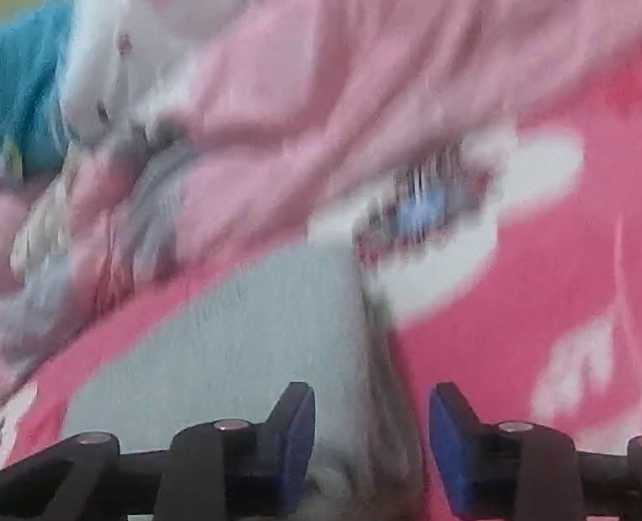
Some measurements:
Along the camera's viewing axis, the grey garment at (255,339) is 292 mm out.
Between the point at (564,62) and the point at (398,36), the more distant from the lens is the point at (398,36).
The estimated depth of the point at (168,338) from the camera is 369 mm.
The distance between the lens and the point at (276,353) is 266 mm.
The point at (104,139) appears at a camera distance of 783 mm.
